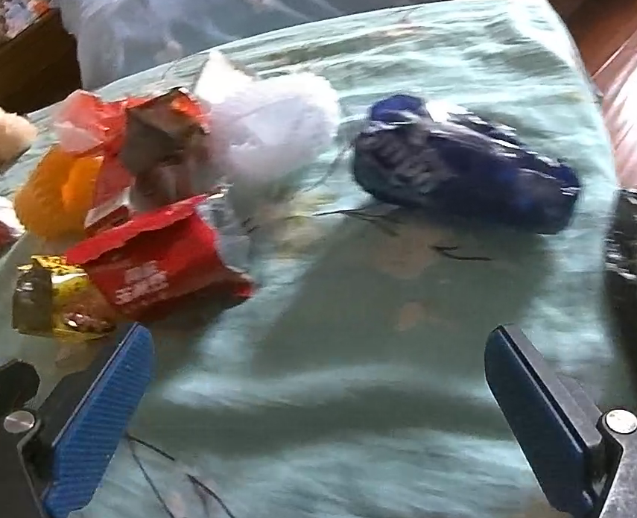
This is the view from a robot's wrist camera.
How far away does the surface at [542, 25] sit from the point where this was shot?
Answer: Around 28.3 cm
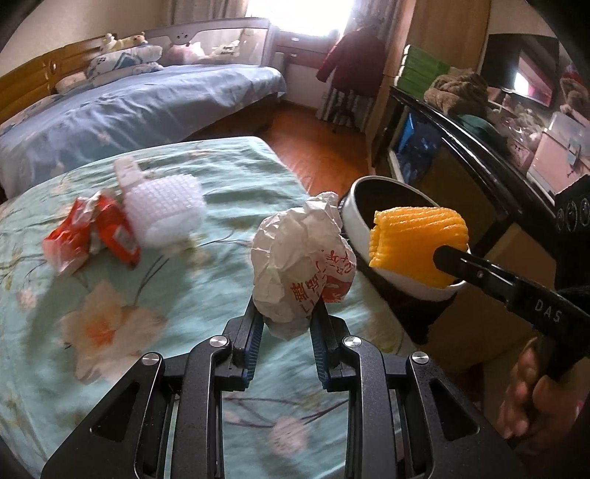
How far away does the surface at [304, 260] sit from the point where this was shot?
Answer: Around 8.7 cm
